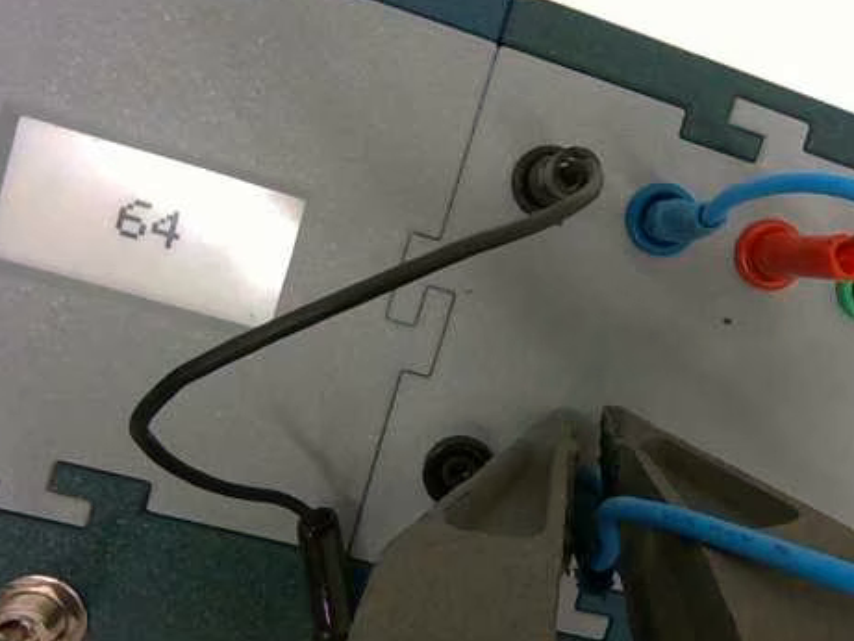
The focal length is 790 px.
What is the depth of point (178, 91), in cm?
13.7
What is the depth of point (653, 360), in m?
0.15
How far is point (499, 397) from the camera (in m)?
0.15
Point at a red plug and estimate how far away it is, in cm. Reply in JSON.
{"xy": [778, 254], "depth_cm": 14.7}
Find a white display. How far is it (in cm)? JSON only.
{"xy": [123, 219], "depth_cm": 13.8}
